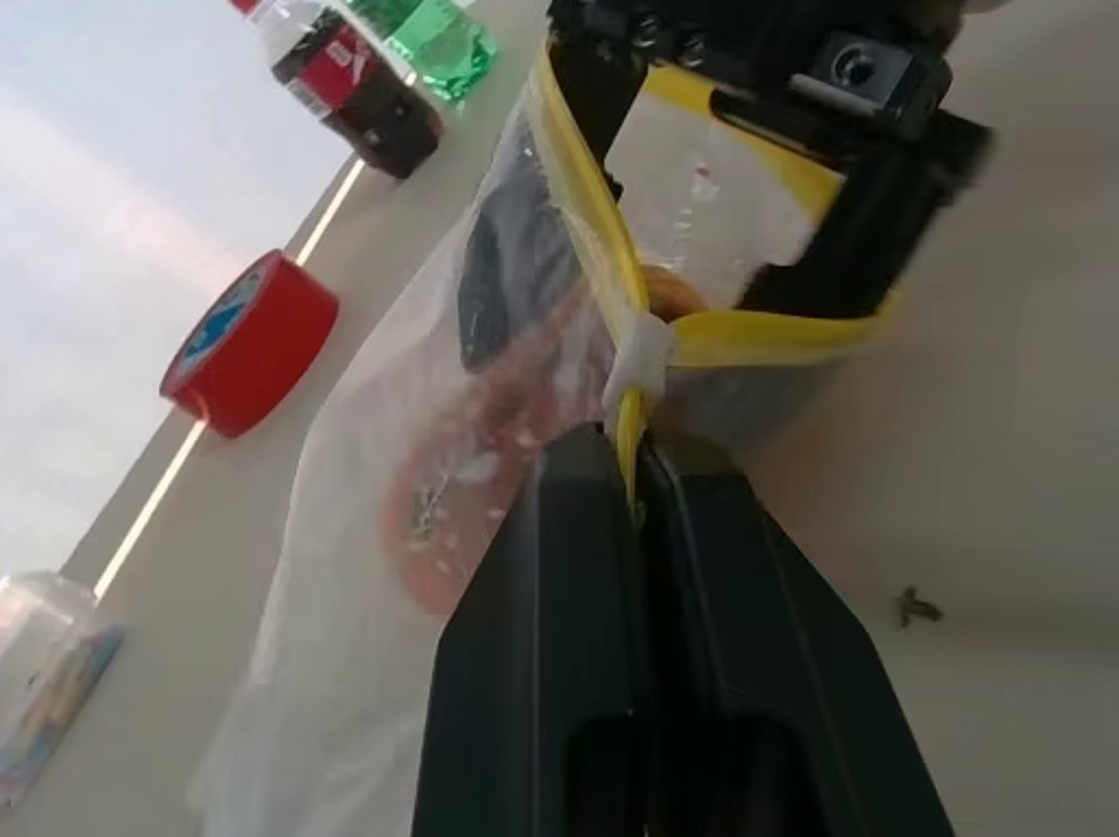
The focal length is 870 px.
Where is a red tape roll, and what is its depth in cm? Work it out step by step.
Pixel: (260, 336)
Opposite edges: (196, 417), (309, 275)
Size in the image = sqrt((309 - 196)^2 + (417 - 275)^2) = 181 px
Actual size: about 10.4 cm
Distance = focal length * actual size / size in the image = 870 * 10.4 / 181 = 50.0 cm
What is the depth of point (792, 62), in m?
0.133
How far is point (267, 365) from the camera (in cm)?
48.8
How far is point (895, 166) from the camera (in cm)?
13.5
